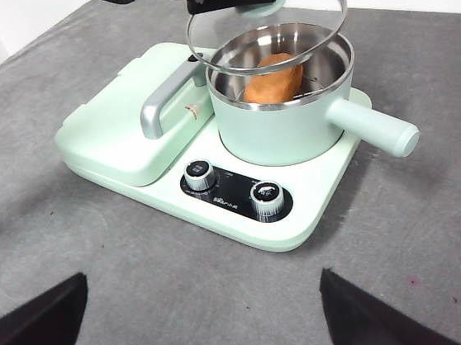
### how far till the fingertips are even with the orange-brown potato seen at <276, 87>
about 30.3cm

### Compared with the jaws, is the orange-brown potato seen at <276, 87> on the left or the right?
right

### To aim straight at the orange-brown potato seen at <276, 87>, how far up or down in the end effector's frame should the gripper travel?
up: 3.5cm

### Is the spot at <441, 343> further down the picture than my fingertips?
yes

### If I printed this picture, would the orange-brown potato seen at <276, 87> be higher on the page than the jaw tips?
yes

